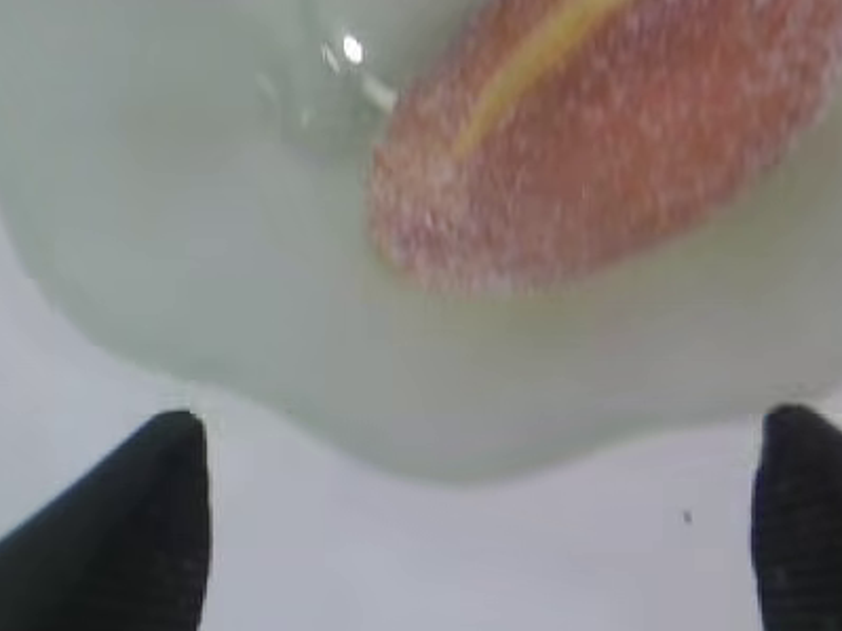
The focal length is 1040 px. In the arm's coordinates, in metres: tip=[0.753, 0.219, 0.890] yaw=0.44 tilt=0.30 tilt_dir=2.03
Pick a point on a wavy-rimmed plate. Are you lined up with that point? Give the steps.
Wavy-rimmed plate: at (102, 161)
Spot straight below the gripper: (477, 310)
Error right in the image: about -0.087 m
Error up in the image: about 0.034 m
Image right, in the arm's axes = (cos(yaw), sin(yaw)) = (cos(0.44), sin(0.44)) = (0.905, 0.426)
Image up, in the arm's axes = (-sin(yaw), cos(yaw)) = (-0.426, 0.905)
Move = error right * image right + error up * image up = -0.087 * (0.905, 0.426) + 0.034 * (-0.426, 0.905) = (-0.093, -0.006) m
Goal = tip + move = (0.753, 0.219) + (-0.093, -0.006) = (0.660, 0.213) m
Length of the move = sqrt((-0.093)^2 + (-0.006)^2) = 0.093 m
Lined up (within 0.02 m)? 0.093 >= 0.02, so no
